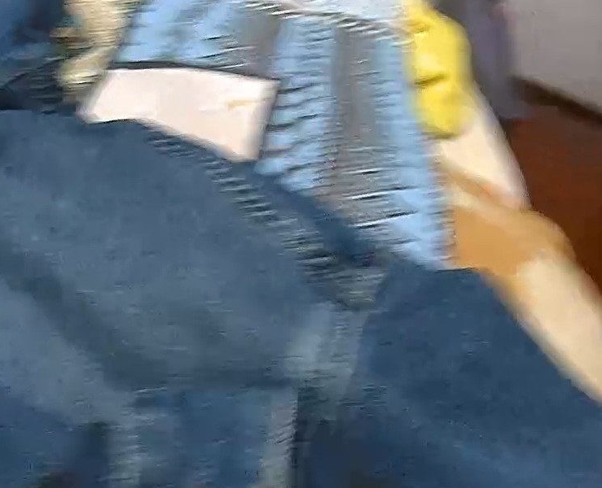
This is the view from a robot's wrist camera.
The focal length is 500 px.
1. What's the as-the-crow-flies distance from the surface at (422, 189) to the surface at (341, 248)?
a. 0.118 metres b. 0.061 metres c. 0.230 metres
b.
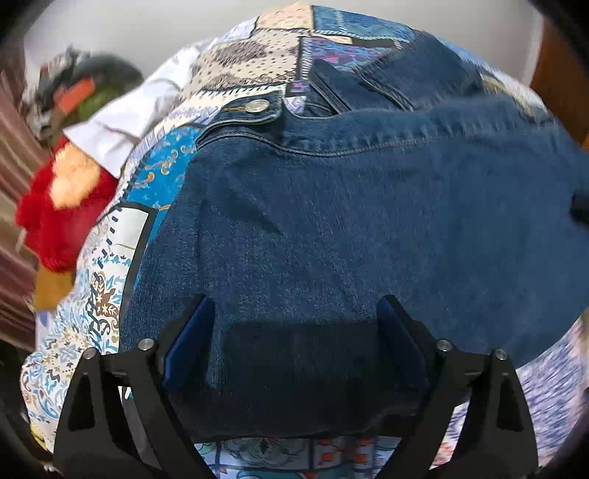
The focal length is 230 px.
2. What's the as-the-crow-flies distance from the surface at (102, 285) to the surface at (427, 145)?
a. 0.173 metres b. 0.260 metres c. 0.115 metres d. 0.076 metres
b.
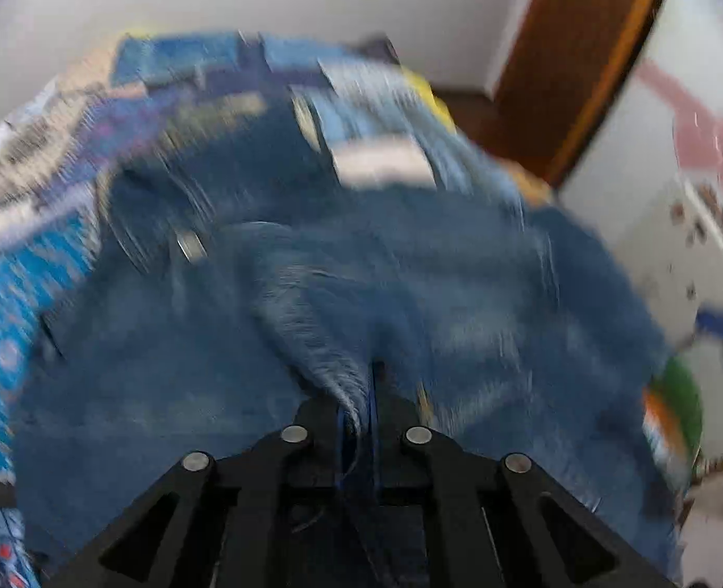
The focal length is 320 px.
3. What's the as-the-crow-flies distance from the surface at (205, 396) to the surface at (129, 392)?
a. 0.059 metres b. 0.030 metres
a.
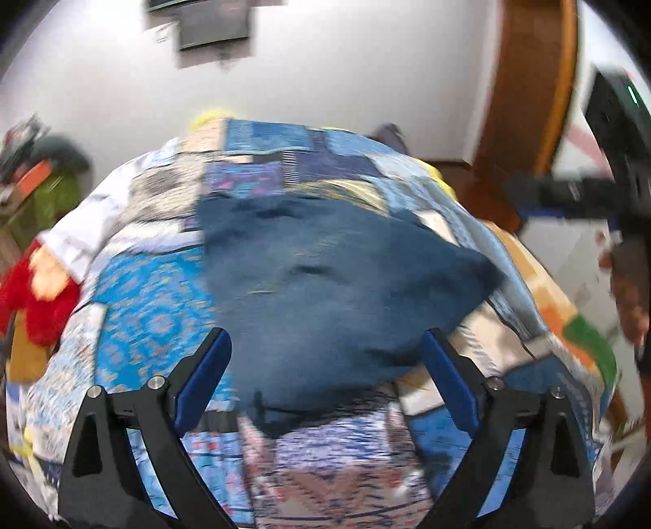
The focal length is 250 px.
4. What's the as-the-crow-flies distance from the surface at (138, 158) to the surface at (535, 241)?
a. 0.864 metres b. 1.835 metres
b.
